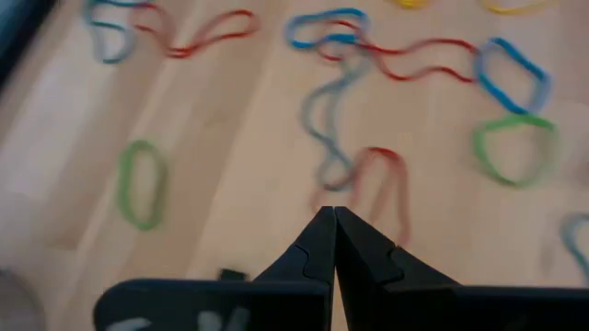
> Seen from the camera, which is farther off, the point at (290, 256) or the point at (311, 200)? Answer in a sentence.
Of the two, the point at (290, 256) and the point at (311, 200), the farther is the point at (311, 200).
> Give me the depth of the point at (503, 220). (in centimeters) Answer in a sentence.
The camera is separated from the point at (503, 220) by 21.0 cm.
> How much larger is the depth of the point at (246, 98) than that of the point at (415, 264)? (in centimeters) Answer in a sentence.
The extra depth of the point at (246, 98) over the point at (415, 264) is 19.2 cm.
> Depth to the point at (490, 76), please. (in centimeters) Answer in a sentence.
The distance from the camera to the point at (490, 76) is 24.2 cm.
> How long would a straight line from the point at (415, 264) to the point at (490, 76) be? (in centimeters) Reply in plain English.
Straight-line distance, the point at (415, 264) to the point at (490, 76): 24.1 cm.
